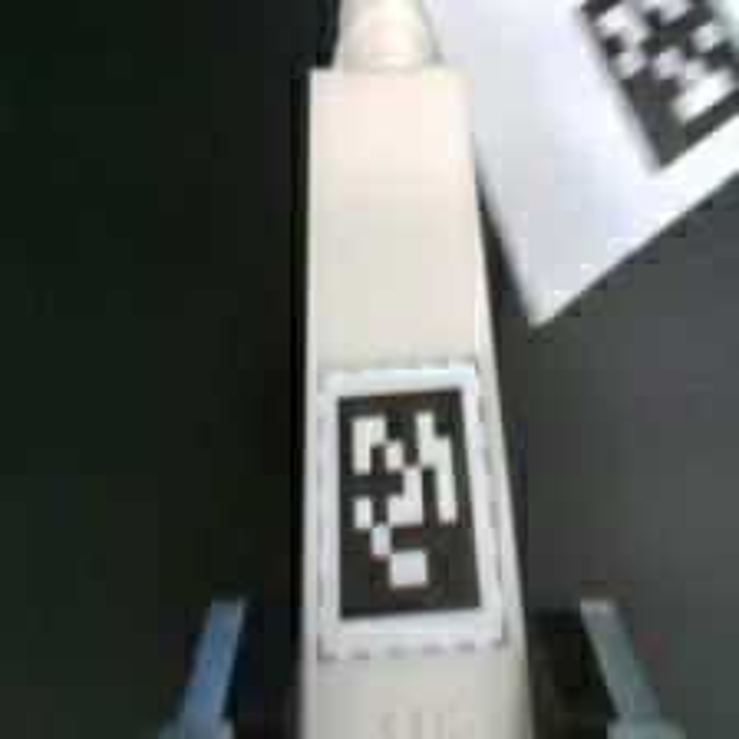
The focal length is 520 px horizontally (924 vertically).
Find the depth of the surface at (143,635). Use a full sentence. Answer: Looking through the camera, the surface at (143,635) is about 13.8 cm away.
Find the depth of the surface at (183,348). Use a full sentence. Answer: Looking through the camera, the surface at (183,348) is about 16.1 cm away.
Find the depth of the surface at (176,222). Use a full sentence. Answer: Looking through the camera, the surface at (176,222) is about 17.4 cm away.
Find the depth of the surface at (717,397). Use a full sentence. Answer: Looking through the camera, the surface at (717,397) is about 15.2 cm away.
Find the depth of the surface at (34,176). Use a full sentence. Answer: Looking through the camera, the surface at (34,176) is about 18.1 cm away.
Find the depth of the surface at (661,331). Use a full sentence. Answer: Looking through the camera, the surface at (661,331) is about 15.8 cm away.
